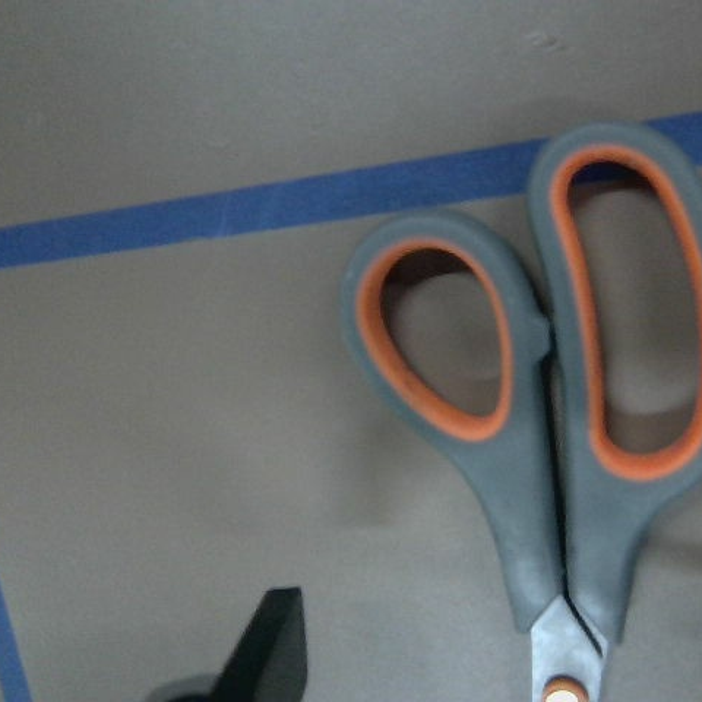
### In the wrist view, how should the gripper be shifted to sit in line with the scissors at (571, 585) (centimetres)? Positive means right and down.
1.4, -0.9

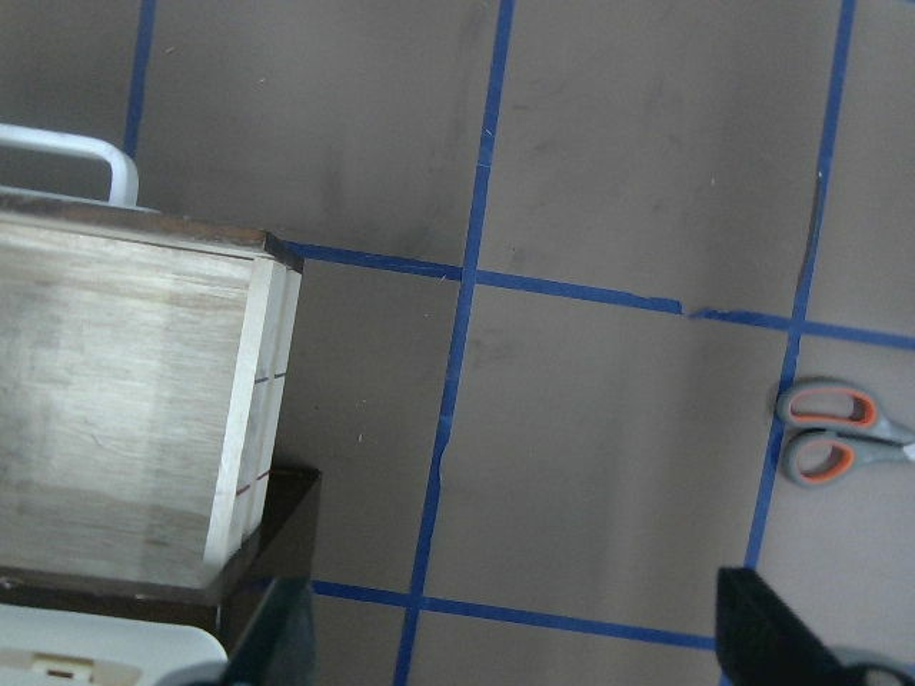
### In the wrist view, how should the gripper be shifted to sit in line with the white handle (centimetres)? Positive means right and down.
-22.1, -13.9

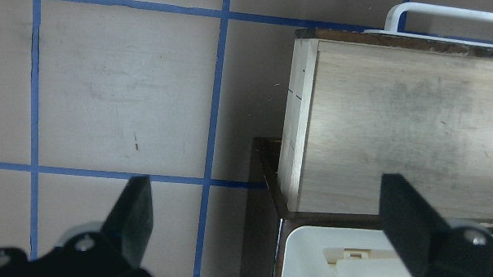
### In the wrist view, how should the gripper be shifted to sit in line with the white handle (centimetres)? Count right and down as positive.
14.4, -6.9

